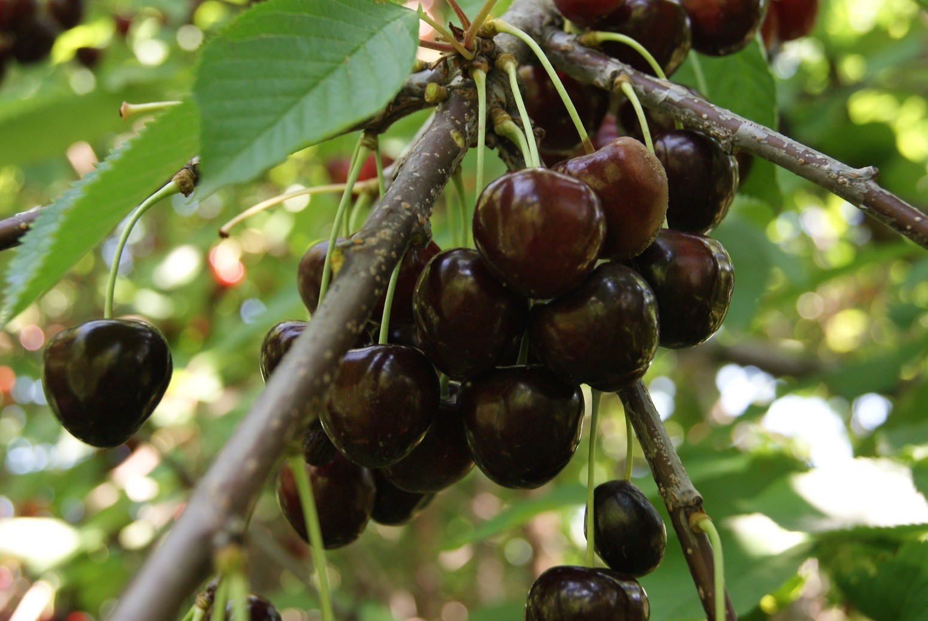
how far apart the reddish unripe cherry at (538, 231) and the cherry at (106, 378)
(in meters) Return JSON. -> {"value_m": 0.095}
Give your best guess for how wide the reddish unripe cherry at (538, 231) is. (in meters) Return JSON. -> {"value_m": 0.023}
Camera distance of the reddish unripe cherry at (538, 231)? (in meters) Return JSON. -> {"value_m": 0.203}
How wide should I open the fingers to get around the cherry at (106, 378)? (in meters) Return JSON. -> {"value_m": 0.025}
